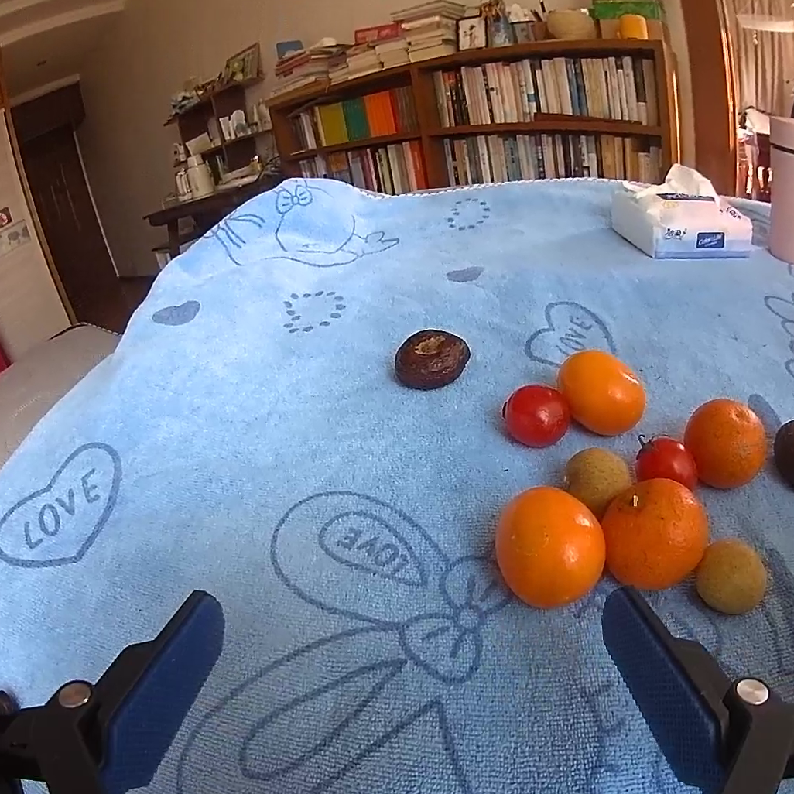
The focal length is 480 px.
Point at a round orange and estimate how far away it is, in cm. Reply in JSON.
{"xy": [548, 539], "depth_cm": 14.2}
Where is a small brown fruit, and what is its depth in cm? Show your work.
Pixel: (432, 360)
Edge pixels: (395, 359), (468, 359)
Apparent size = 468 - 395 = 73 px
Actual size: about 4.0 cm
Distance = focal length * actual size / apparent size = 480 * 4.0 / 73 = 26.3 cm
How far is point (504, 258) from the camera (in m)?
0.383
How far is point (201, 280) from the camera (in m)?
0.342
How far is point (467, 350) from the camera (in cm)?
26.1
